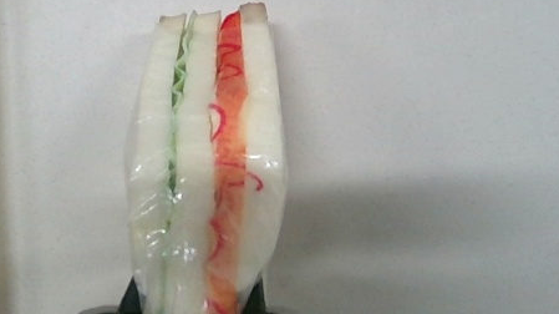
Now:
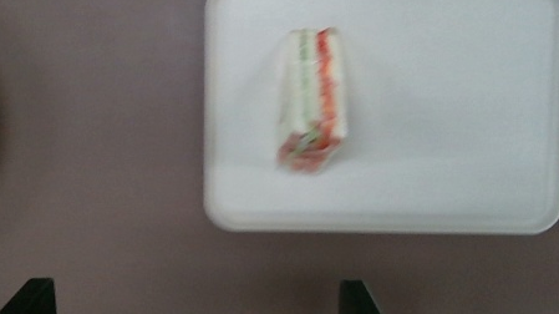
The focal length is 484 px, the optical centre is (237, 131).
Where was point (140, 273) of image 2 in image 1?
out of view
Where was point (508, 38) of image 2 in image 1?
out of view
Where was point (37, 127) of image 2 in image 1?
out of view
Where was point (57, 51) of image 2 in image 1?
out of view
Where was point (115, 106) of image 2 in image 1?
out of view
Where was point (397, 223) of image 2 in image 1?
out of view
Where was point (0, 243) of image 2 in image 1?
out of view
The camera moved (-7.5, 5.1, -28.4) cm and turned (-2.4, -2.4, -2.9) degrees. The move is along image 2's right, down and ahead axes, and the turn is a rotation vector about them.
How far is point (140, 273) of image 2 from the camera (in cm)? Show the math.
Same point in image 1: out of view, so can't triangulate
Depth by eye ≈ 53.1 cm
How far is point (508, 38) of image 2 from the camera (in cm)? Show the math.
Same point in image 1: out of view, so can't triangulate
Depth by eye ≈ 50.2 cm
